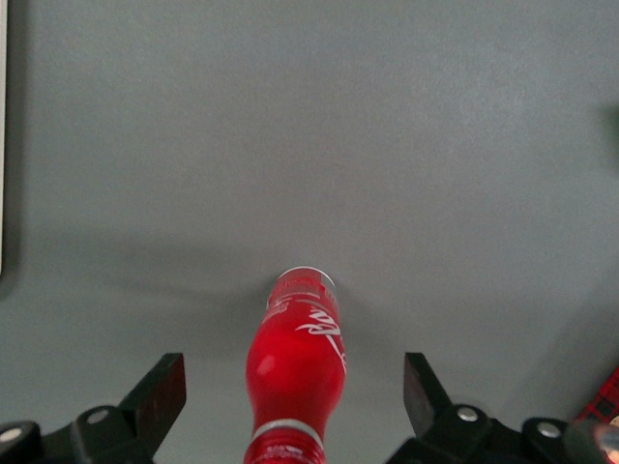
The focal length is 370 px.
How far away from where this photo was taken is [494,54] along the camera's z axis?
272 millimetres

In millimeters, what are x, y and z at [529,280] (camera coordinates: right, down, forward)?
(176, 40, 302)

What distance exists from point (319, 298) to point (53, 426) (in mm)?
272

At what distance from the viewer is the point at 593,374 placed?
31.7 cm

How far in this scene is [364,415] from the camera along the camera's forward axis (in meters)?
0.321

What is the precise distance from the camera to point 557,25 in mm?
269

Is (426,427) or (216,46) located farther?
(216,46)

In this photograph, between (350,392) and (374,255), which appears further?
(350,392)

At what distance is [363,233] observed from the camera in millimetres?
293

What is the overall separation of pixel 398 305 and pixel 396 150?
12.5 centimetres

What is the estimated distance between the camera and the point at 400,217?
291 millimetres

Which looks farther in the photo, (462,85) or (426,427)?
(462,85)

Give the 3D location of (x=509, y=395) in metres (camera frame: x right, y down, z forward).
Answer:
(0.169, 0.142, 0.320)

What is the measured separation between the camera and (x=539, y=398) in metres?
0.320

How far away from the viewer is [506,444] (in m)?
0.091

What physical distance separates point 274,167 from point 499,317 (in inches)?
8.69

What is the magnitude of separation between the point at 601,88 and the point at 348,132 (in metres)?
0.192

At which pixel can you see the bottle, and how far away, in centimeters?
(294,363), 17.2 centimeters
